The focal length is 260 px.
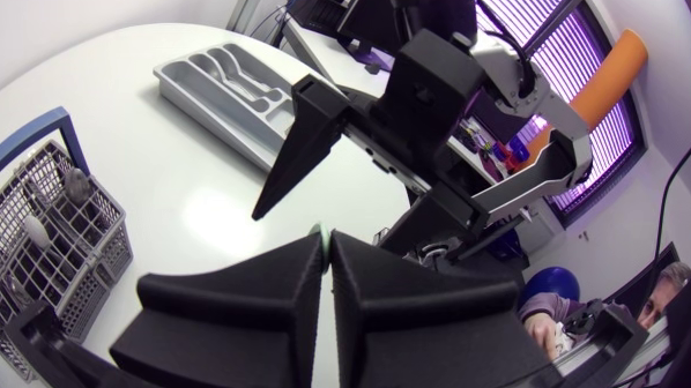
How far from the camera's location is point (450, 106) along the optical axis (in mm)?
117

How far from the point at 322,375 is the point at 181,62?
62.9cm

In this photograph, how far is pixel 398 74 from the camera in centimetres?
12.4

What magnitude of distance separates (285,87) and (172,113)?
0.31 meters

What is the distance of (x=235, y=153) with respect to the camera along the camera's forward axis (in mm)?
452

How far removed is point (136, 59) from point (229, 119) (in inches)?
12.00

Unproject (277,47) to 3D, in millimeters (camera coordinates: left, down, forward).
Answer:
(393, -864, 1343)

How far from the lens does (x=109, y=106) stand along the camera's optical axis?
31.7cm

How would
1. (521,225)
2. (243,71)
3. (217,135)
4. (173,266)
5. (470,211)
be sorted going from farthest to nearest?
1. (521,225)
2. (243,71)
3. (217,135)
4. (173,266)
5. (470,211)

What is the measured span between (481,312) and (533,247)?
3741 mm

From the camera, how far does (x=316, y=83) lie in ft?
0.53

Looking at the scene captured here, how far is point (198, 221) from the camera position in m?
0.34

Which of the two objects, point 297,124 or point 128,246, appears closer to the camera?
point 297,124

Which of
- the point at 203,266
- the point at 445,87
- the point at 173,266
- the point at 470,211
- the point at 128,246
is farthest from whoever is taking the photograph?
the point at 203,266

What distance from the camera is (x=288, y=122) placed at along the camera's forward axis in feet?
1.76

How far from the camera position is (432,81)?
0.11 m

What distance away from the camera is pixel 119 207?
0.18 m

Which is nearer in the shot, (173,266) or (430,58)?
(430,58)

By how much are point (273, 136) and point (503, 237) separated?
258.8 cm

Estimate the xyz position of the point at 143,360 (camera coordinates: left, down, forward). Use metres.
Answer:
(0.031, 0.028, 0.026)

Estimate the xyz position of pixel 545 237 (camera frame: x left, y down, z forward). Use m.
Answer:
(-2.579, 0.616, 2.615)

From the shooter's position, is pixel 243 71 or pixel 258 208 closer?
pixel 258 208

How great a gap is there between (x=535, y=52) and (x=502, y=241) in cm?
187.0
